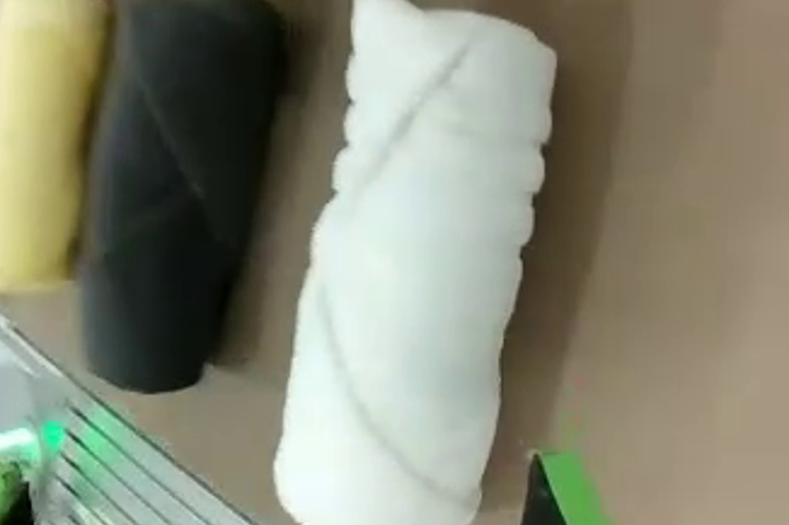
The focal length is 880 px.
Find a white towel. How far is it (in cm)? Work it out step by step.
Position in the image: (422, 231)
Edges: (312, 259), (514, 296)
Size in pixels = √((514 − 312)² + (296 − 259)²) = 205 px
True size ≈ 7.8 cm
Distance = focal length × true size / size in pixels = 880 × 7.8 / 205 = 33.5 cm
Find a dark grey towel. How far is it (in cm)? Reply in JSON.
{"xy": [197, 78], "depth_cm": 41.6}
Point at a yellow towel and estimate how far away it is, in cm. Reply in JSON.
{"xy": [44, 25], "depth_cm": 55.3}
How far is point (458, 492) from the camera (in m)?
0.326
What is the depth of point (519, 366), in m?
0.356
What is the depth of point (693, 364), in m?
0.300
